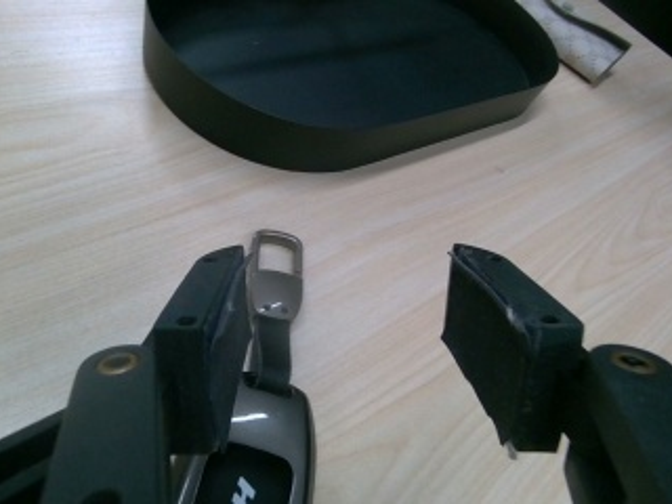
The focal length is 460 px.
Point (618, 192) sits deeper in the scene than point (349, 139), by 11 centimeters.
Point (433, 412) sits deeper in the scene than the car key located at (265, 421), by 4 centimeters.
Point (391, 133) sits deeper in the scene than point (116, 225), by 6 centimeters.
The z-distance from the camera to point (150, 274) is 16 centimeters.
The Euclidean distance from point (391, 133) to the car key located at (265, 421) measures 15 centimeters.
